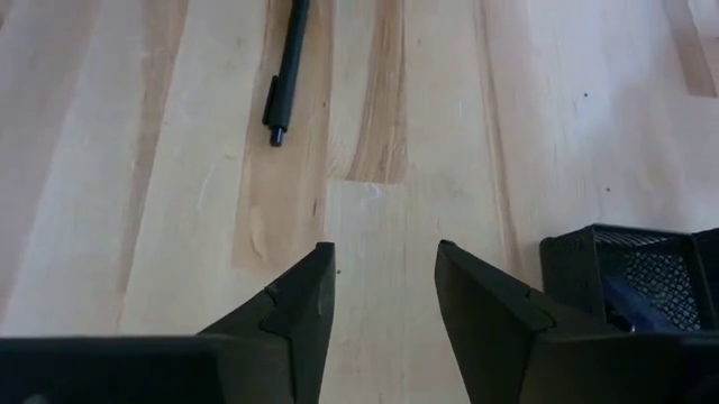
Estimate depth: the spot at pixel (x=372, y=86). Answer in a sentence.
The spot at pixel (x=372, y=86) has a depth from the camera of 8.4 in.
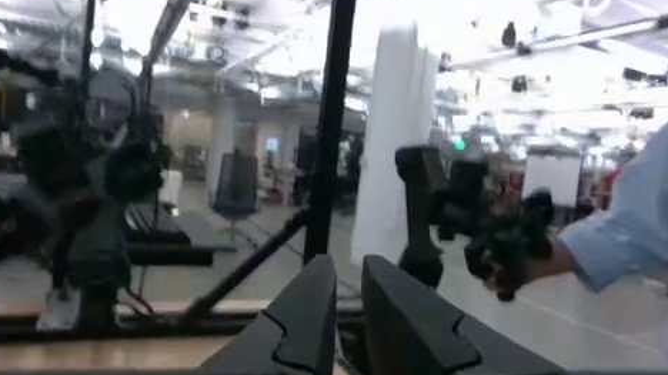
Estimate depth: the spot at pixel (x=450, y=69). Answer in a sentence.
The spot at pixel (x=450, y=69) has a depth from the camera of 210.9 in.
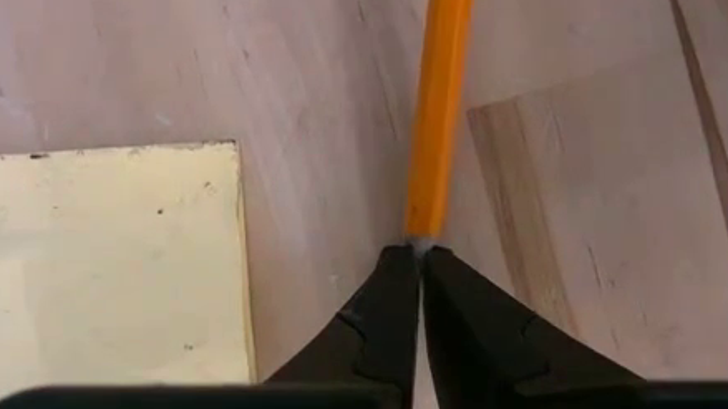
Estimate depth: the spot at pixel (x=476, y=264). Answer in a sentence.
The spot at pixel (x=476, y=264) has a depth from the camera of 4.3 in.
